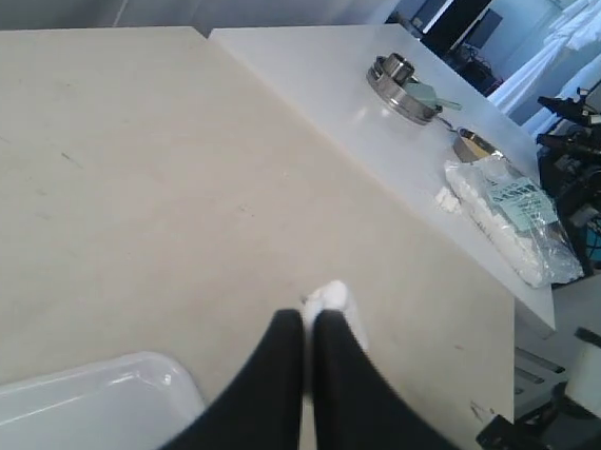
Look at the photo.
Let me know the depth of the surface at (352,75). Approximately 119.9cm.
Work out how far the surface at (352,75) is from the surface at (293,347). About 116.9cm apart.
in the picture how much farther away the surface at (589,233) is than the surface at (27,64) Roughly 87.3cm.
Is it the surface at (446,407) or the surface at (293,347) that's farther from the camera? The surface at (446,407), by depth.
